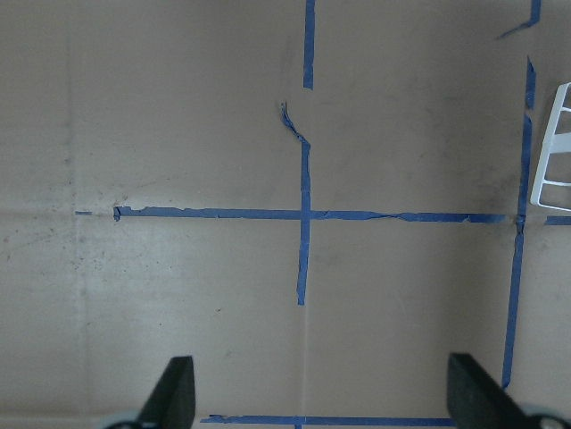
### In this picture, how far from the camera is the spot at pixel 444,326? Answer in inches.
18.3 in

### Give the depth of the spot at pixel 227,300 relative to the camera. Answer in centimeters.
45.9 cm

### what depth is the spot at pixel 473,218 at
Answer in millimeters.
452 mm

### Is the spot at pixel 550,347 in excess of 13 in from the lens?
yes

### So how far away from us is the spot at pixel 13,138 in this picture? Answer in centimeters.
43.7 cm

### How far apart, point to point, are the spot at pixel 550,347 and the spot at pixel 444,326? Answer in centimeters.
12.6 cm

